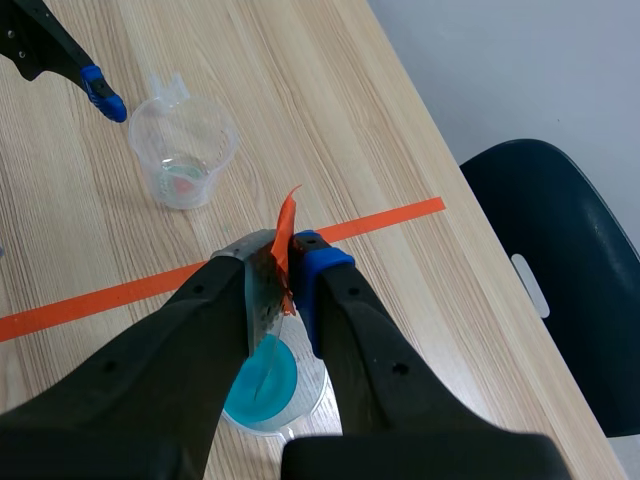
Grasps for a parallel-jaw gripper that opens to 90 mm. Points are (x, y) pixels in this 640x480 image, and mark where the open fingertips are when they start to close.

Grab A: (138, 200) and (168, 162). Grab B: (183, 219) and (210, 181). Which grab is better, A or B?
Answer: A

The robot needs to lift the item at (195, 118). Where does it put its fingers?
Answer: [[121, 128], [173, 133]]

